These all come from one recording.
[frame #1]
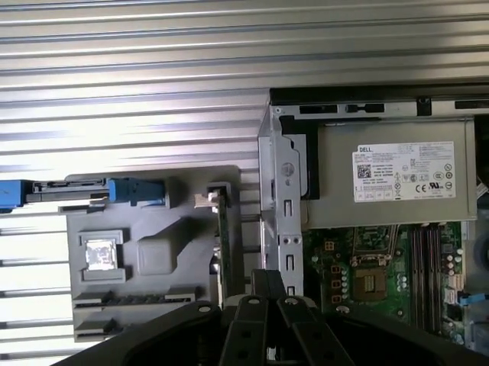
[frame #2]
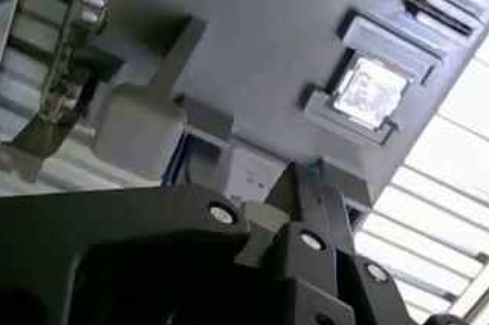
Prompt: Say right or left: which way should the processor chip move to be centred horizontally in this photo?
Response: Left.

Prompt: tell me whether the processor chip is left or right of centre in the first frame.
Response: Left.

